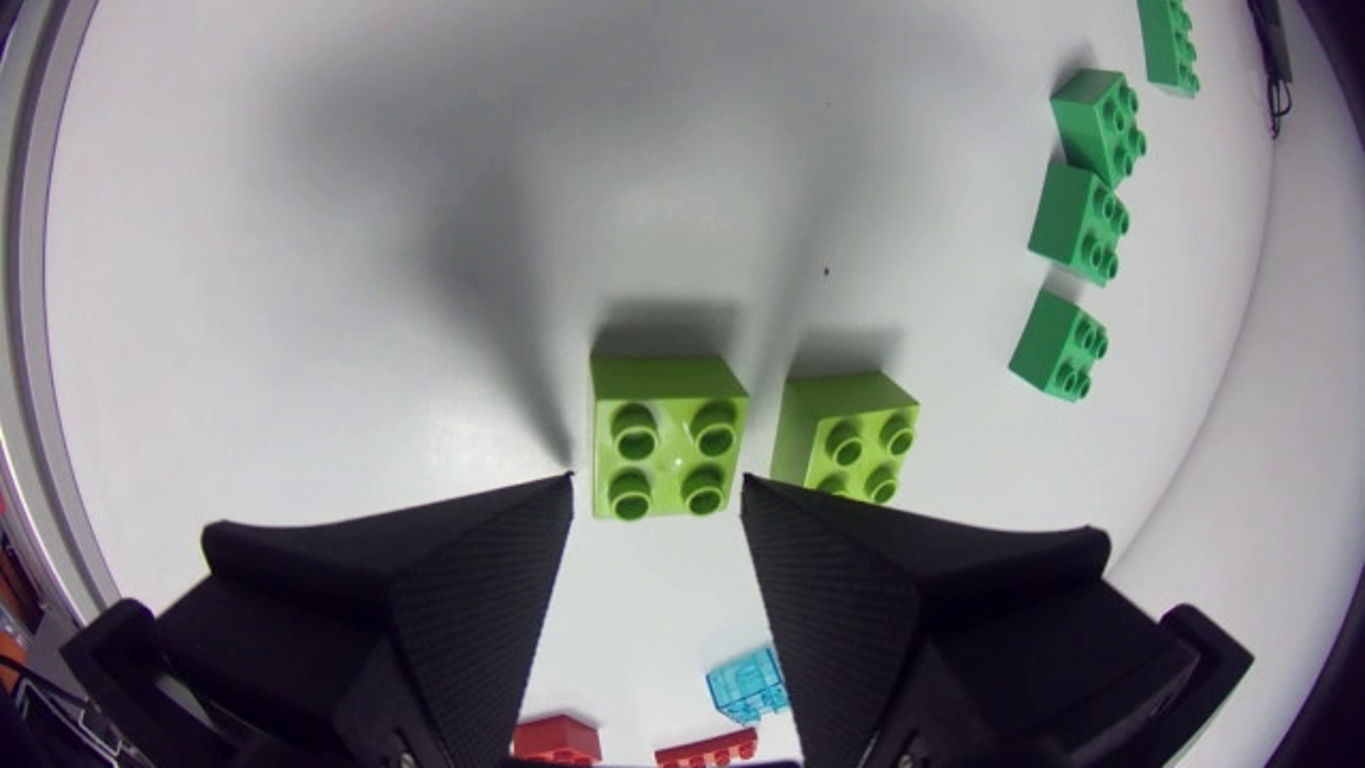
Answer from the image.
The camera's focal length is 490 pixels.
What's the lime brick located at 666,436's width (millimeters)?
29 millimeters
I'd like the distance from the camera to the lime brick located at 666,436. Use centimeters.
9.5 centimeters
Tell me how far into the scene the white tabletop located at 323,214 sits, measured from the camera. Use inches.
3.2 inches
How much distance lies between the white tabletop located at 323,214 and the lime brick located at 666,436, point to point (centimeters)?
8.6 centimeters
